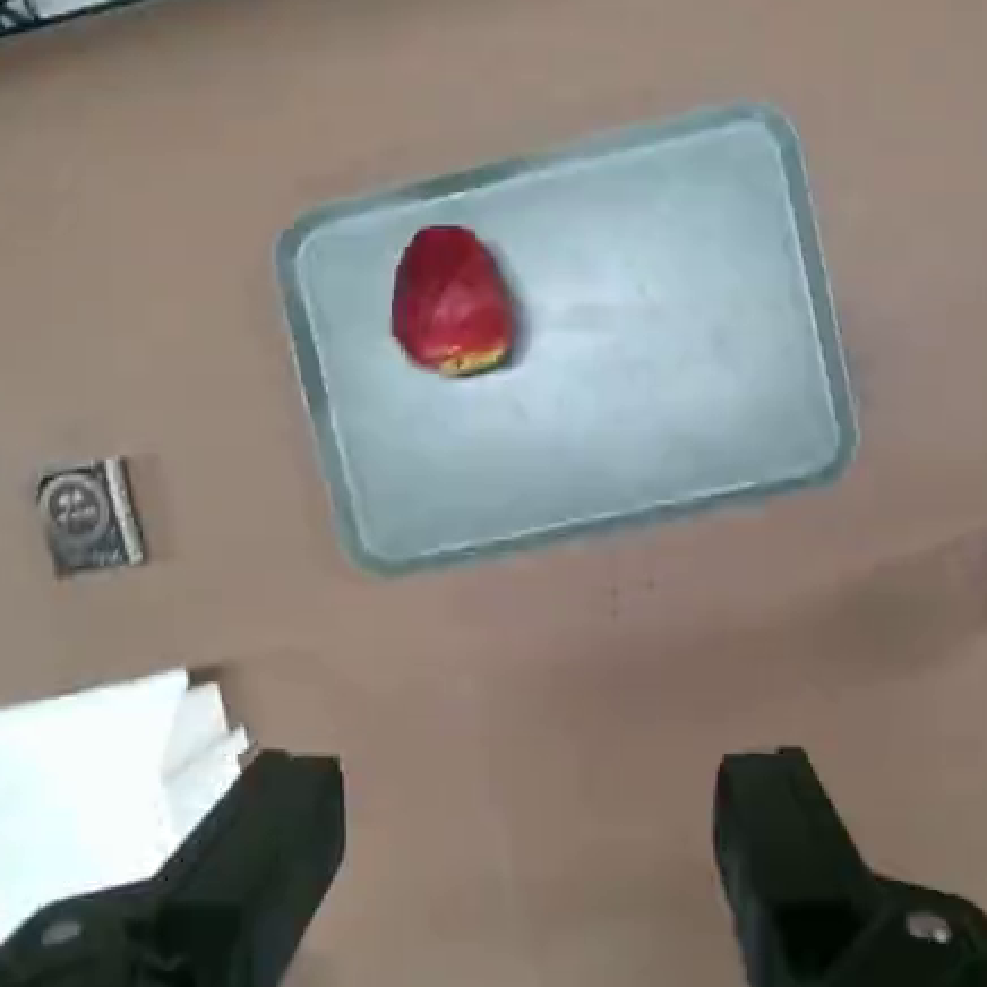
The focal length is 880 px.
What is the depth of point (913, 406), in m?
0.567
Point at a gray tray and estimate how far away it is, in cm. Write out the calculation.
Pixel: (671, 385)
Edges: (305, 394), (827, 283)
Apparent span = √((827 - 305)² + (394 - 283)²) = 534 px
Physical span ≈ 35.4 cm
Distance = focal length · physical span / apparent span = 880 · 35.4 / 534 = 58.3 cm
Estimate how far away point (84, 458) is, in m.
0.611
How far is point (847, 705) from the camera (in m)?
0.587
